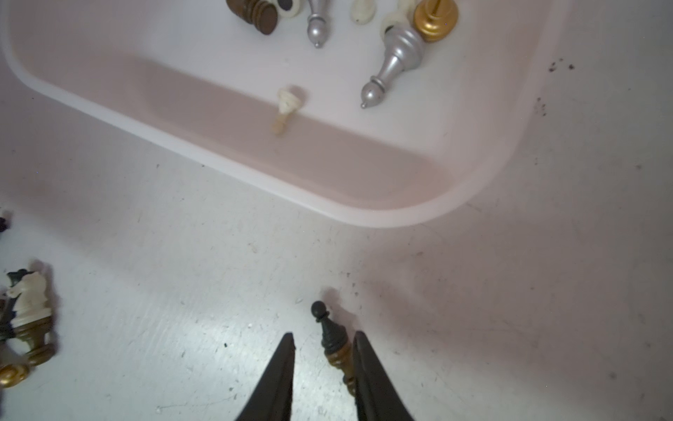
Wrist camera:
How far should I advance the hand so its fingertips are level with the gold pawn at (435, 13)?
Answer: 11.0 centimeters
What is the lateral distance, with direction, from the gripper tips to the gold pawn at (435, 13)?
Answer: 6.4 centimeters to the right
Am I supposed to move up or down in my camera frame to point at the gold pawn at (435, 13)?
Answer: Up
